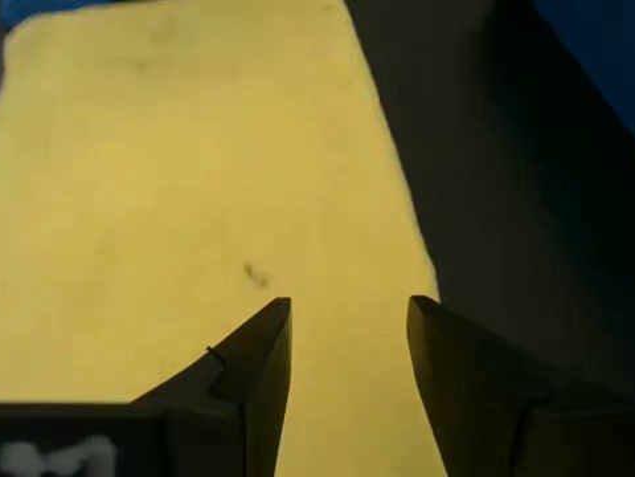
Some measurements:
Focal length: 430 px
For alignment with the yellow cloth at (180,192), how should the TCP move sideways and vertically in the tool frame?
Left: 7.0 cm and up: 0.7 cm
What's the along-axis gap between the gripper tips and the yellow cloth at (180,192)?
9.7 cm
